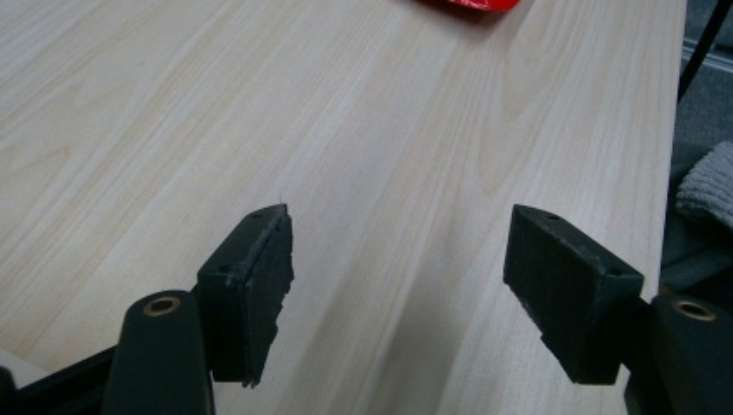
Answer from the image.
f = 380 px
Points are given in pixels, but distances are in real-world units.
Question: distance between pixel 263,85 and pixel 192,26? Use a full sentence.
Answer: Measured point to point, pixel 263,85 and pixel 192,26 are 5.8 cm apart.

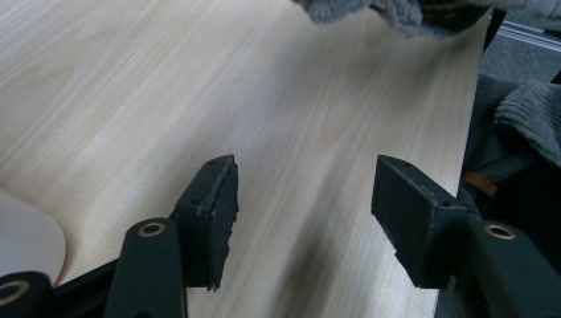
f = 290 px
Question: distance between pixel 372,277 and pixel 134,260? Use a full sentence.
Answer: Measured point to point, pixel 372,277 and pixel 134,260 are 10.6 cm apart.

